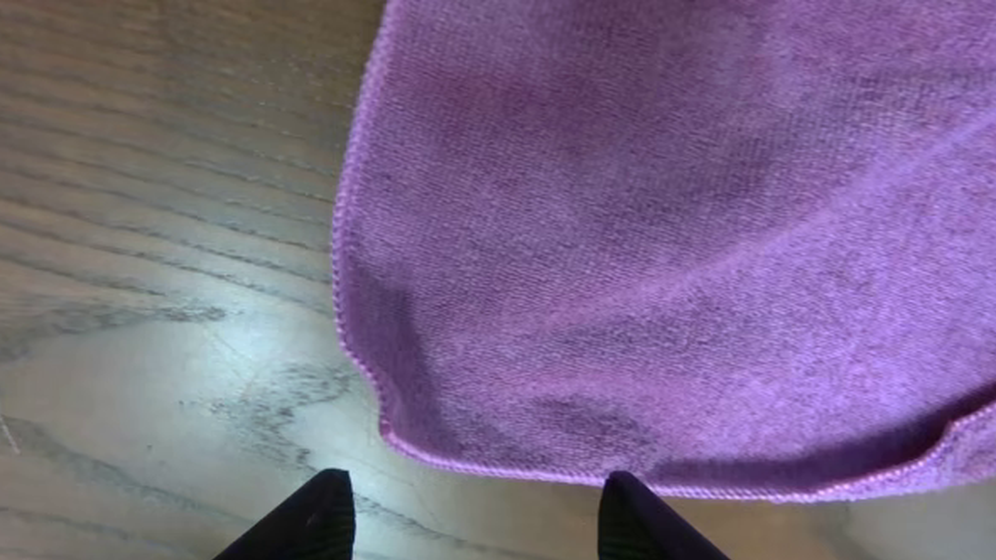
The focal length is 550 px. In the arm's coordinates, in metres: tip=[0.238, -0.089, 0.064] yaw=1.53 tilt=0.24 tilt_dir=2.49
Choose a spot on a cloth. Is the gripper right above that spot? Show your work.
Cloth: pixel (672, 220)
Going straight down, the gripper lands at: (435, 349)
Offset right in the picture ≈ 0.072 m
Offset up in the picture ≈ 0.040 m
Picture right, in the arm's axes = (cos(yaw), sin(yaw)) = (cos(1.53), sin(1.53)) = (0.041, 0.999)
Picture up, in the arm's axes = (-sin(yaw), cos(yaw)) = (-0.999, 0.041)
Move = offset right × picture right + offset up × picture up = 0.072 × (0.041, 0.999) + 0.040 × (-0.999, 0.041) = (-0.037, 0.074) m
Target = tip + move = (0.238, -0.089) + (-0.037, 0.074) = (0.201, -0.015) m
Length of the move = √((-0.037)² + 0.074²) = 0.083 m
Lined up (within 0.02 m)? 0.083 ≥ 0.02, so no
